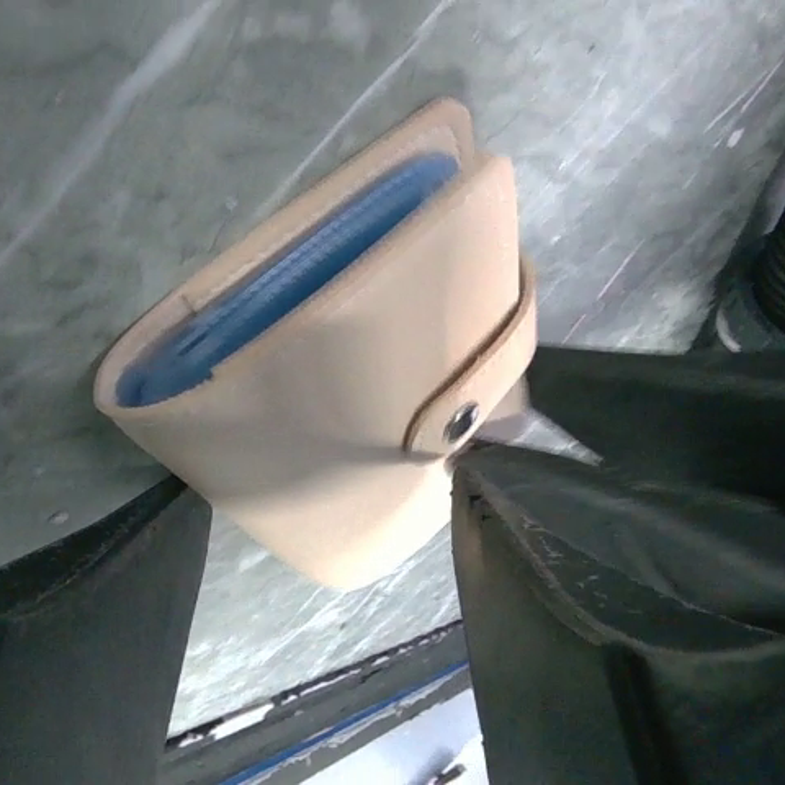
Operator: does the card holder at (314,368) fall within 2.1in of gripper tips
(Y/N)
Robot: Y.
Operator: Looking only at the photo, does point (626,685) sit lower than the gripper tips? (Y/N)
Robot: Y.
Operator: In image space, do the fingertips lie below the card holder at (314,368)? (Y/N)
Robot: Y.
